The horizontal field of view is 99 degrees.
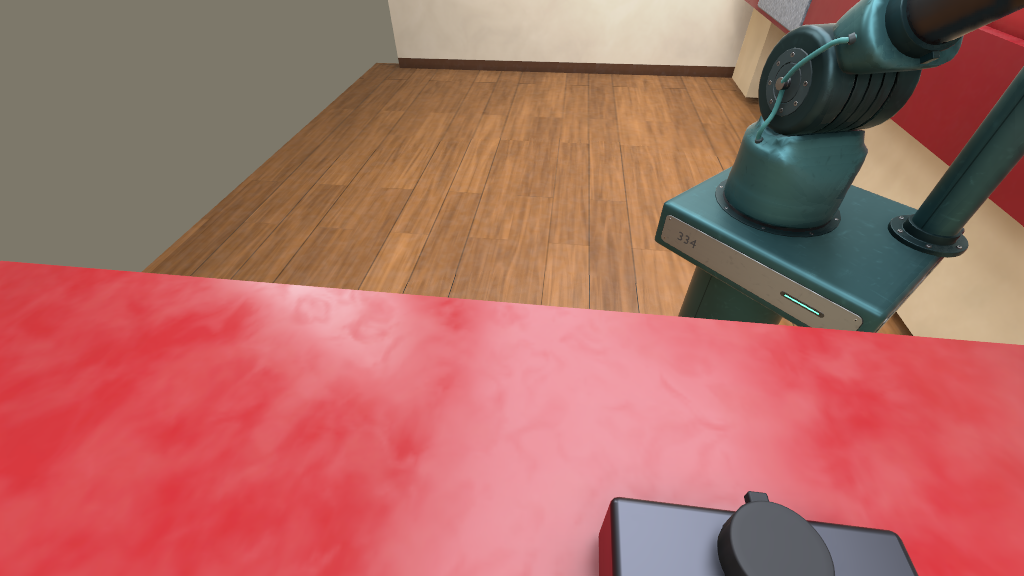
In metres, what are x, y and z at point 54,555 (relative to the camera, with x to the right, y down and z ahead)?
(-0.232, 0.136, 0.222)

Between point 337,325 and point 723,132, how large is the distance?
2.964m

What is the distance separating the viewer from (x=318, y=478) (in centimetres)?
24.9

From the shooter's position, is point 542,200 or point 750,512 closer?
point 750,512

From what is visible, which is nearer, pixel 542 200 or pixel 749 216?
pixel 749 216

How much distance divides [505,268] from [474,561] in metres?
1.600

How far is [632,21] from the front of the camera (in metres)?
3.267

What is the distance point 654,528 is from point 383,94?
3591 mm

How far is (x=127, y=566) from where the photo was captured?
218mm

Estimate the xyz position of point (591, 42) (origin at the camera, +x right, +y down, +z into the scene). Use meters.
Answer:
(0.617, -1.905, 3.396)

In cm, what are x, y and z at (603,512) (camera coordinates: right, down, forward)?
(4.9, 12.0, 23.4)

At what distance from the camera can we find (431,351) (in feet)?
1.033

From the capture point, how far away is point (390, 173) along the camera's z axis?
7.847 feet

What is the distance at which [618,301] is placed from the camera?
1657 millimetres

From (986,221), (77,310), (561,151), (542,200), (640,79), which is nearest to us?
(77,310)

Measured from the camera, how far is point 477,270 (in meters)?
1.796

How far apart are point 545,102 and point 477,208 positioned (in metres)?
1.413

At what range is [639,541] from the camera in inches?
7.11

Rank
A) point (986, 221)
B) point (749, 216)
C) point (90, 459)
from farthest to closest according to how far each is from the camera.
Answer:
point (986, 221) → point (749, 216) → point (90, 459)

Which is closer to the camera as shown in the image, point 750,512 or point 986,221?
point 750,512

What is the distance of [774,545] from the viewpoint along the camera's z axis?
16.5 centimetres

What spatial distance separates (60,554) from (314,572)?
0.133 metres

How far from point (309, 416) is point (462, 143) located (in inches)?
100.91
